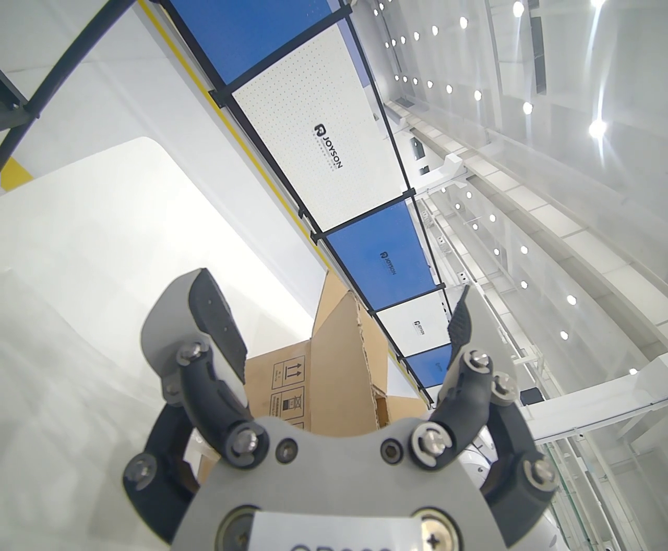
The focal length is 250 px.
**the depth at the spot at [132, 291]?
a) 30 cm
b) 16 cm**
a

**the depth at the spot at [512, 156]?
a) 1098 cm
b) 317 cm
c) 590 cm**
c

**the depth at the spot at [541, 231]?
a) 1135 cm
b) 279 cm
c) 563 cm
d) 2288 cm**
c

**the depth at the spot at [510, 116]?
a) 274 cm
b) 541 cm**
b

